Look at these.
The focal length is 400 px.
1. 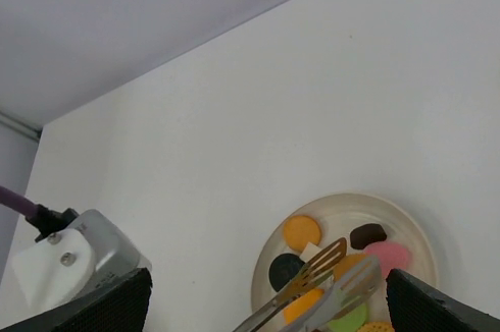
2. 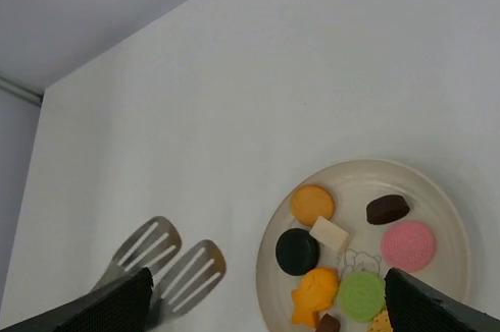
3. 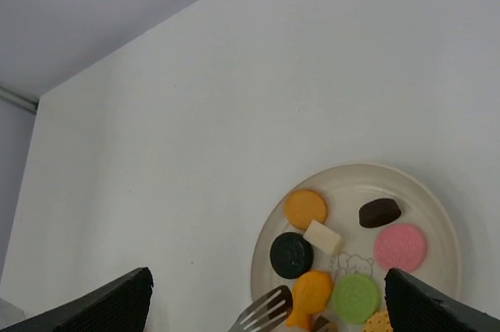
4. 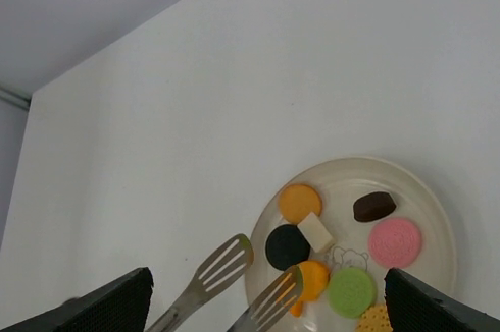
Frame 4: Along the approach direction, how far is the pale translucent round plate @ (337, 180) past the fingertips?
197 millimeters.
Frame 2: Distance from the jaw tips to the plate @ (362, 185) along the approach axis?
183 millimeters.
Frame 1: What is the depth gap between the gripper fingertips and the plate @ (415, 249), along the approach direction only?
139 millimeters.
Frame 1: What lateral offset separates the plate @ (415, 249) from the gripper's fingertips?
137 millimeters to the right.
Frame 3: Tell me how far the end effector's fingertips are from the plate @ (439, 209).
221 millimeters.
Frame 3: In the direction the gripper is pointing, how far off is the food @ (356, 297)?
90 millimeters.
